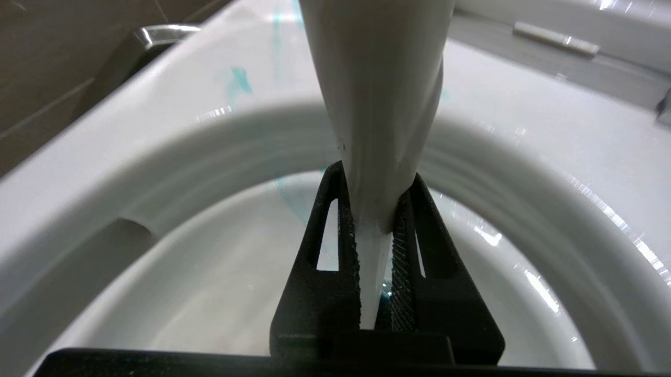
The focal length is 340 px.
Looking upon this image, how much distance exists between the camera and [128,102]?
0.199m

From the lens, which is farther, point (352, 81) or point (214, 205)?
point (214, 205)

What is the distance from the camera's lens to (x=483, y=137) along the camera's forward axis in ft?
0.546

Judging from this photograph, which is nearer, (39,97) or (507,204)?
(507,204)

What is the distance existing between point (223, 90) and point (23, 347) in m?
0.177

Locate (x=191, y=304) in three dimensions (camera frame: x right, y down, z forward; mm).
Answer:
(-107, 85, 247)

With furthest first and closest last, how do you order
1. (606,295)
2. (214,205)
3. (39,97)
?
(39,97) → (214,205) → (606,295)

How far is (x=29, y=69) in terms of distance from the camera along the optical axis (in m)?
0.399

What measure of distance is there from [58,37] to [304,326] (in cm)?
51.6

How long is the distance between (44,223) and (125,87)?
0.092 metres

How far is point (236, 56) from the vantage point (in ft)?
0.684

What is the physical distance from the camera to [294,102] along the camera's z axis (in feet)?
0.623

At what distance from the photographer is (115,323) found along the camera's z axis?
8.41 inches

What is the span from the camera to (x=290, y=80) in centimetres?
19.3

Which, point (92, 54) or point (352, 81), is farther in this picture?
point (92, 54)

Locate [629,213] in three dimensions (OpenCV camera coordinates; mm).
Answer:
(119, 10, 135)

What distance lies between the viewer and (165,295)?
23.4 centimetres

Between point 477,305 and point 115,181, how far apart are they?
0.186 metres

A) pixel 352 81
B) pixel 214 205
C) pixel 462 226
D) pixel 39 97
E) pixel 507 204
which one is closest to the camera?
pixel 352 81

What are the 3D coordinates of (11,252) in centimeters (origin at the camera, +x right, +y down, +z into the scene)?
(-15.4, 3.0, 15.8)

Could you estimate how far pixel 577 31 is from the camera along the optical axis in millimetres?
152

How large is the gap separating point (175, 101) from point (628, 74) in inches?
9.04

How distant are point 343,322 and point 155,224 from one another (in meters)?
0.184
